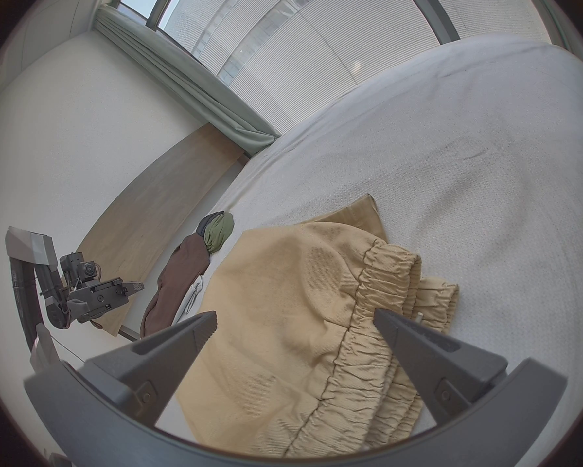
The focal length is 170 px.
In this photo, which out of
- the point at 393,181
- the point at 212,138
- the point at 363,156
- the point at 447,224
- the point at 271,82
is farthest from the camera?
the point at 212,138

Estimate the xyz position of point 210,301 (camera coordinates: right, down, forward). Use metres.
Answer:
(-0.094, 0.079, 0.179)

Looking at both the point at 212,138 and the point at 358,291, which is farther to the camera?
the point at 212,138

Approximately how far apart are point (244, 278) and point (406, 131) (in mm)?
273

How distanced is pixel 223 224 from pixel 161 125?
1126 millimetres

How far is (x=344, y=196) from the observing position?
7.34 inches

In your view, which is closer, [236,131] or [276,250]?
[276,250]

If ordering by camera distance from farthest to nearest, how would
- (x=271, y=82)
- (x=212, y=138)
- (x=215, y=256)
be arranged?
(x=212, y=138) > (x=271, y=82) > (x=215, y=256)

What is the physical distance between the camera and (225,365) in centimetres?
11.0

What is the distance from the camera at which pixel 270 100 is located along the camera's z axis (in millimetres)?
1052

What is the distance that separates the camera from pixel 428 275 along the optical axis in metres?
0.083

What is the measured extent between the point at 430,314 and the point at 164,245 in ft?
3.418

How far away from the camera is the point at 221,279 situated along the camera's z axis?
0.663 feet

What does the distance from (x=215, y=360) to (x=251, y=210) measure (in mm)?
329

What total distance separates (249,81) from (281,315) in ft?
4.805

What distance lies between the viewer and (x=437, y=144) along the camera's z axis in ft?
0.415

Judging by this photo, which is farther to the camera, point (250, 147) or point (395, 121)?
point (250, 147)

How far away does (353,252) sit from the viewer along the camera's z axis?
110 millimetres

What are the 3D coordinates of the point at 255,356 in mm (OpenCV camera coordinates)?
(-28, 95, 112)

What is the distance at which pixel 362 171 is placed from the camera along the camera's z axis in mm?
191

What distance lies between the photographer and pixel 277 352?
10.9 cm

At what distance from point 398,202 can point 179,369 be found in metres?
0.181

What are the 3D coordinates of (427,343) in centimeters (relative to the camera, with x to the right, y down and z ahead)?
(5.1, 4.2, 4.6)
